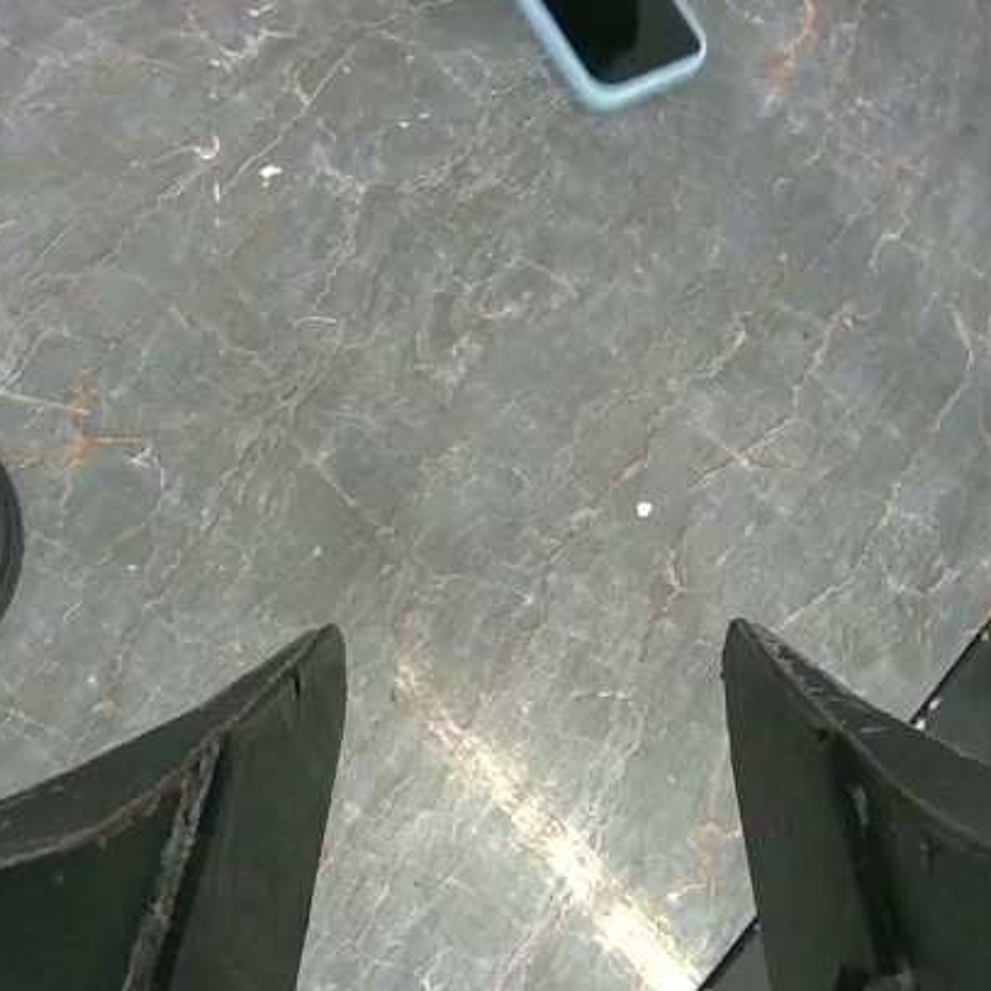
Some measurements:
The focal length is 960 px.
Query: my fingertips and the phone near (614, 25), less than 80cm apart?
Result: yep
